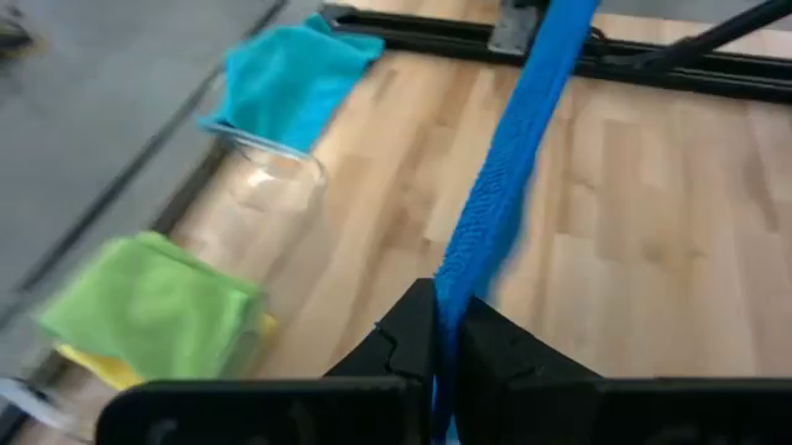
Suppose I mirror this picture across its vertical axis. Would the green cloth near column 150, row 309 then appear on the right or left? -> right
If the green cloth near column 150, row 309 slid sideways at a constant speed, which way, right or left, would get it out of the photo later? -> right
